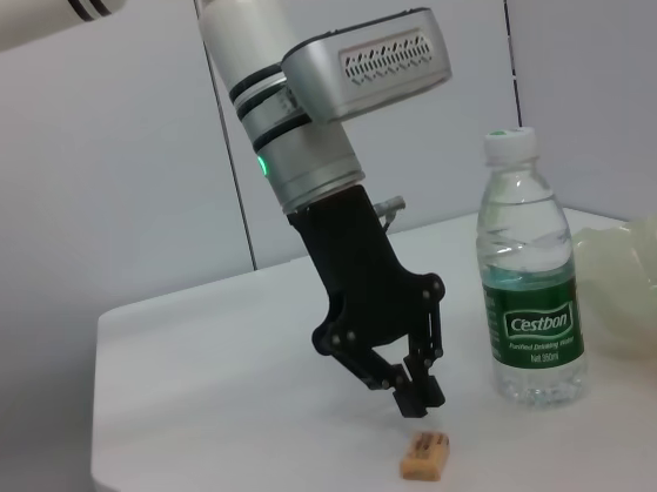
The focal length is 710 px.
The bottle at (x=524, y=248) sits 44.6 centimeters from the camera.
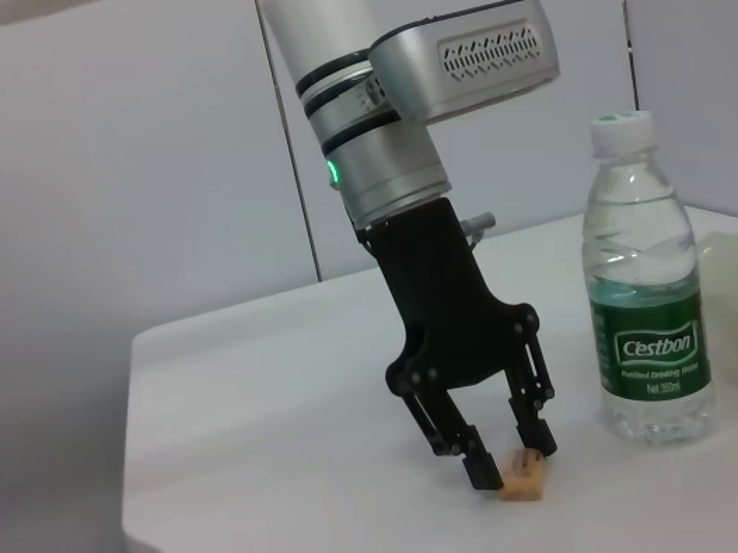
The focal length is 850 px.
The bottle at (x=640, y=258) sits 44.3 centimeters from the camera.
